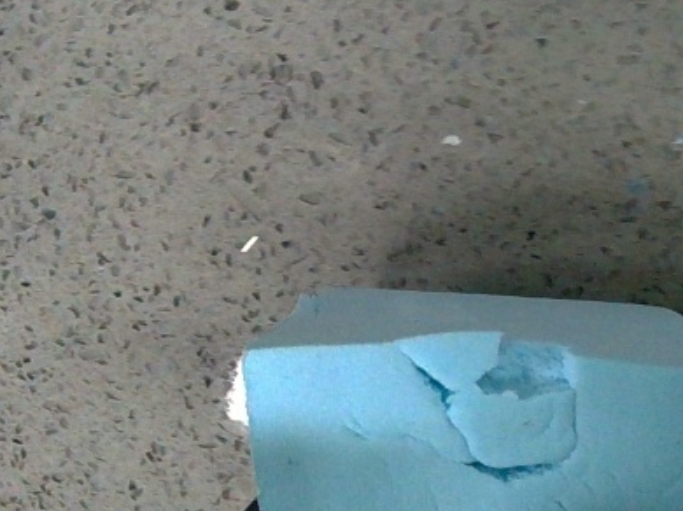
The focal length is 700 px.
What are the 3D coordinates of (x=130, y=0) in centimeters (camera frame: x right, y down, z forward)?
(-4.6, -5.6, 16.1)

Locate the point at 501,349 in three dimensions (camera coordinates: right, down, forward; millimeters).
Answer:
(16, 9, 68)

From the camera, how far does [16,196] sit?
17.0 centimetres

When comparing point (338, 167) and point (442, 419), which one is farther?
point (338, 167)

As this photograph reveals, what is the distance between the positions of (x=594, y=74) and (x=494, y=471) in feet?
0.316

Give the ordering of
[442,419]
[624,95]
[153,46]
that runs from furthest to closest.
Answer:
[153,46], [624,95], [442,419]

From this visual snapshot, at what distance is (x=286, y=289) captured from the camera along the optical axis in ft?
0.503

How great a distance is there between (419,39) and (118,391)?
0.338ft

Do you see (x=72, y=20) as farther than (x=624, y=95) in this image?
Yes

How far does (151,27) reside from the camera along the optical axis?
0.160m

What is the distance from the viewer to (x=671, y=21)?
0.434ft

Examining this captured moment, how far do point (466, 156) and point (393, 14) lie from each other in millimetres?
33

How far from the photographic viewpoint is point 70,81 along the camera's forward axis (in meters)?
0.166

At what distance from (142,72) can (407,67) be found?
0.059 m

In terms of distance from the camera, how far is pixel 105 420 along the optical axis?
0.166m

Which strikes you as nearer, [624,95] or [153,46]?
[624,95]

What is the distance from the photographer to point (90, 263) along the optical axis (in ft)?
0.543

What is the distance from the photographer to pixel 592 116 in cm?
13.7

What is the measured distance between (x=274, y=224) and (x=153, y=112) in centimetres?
3.7

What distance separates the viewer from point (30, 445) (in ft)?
0.561

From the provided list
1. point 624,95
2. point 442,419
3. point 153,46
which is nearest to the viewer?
point 442,419

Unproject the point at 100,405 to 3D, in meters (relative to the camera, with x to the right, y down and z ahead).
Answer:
(-0.055, 0.035, 0.166)

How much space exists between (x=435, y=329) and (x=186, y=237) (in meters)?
0.098
